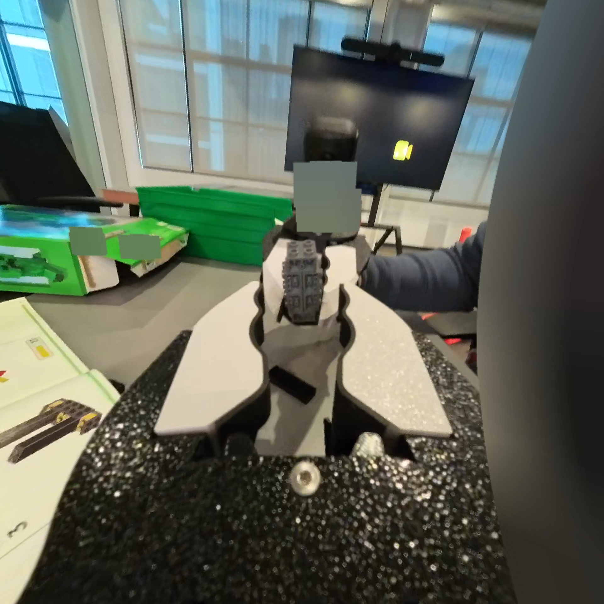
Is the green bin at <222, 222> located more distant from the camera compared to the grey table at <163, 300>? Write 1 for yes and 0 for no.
1
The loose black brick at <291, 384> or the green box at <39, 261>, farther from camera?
the green box
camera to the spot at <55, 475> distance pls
14.7 centimetres
